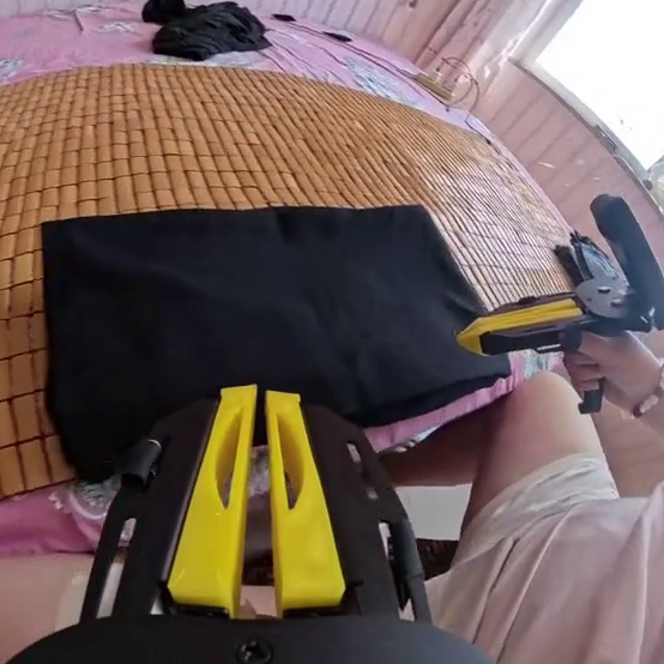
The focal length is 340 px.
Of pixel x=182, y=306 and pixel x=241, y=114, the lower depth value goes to pixel x=182, y=306.
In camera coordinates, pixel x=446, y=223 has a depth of 61.0 cm.
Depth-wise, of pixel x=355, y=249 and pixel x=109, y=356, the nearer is pixel x=109, y=356.
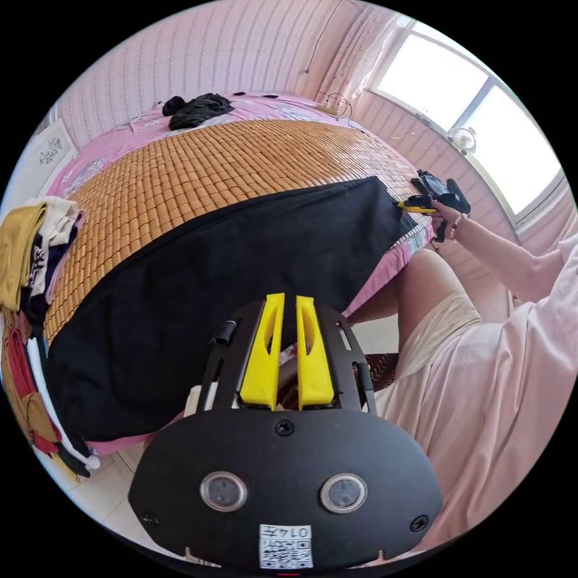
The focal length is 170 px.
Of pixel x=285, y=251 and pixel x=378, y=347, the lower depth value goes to pixel x=285, y=251.
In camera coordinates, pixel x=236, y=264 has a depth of 25.1 cm.
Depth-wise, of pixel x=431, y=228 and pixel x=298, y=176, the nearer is pixel x=298, y=176.
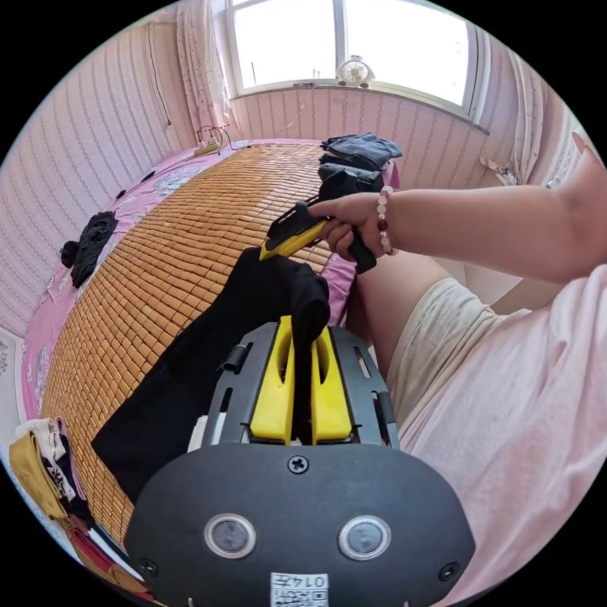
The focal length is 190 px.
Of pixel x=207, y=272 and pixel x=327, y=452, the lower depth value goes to pixel x=327, y=452.
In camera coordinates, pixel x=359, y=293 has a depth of 38.3 cm.
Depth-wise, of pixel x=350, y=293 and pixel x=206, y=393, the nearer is pixel x=206, y=393.
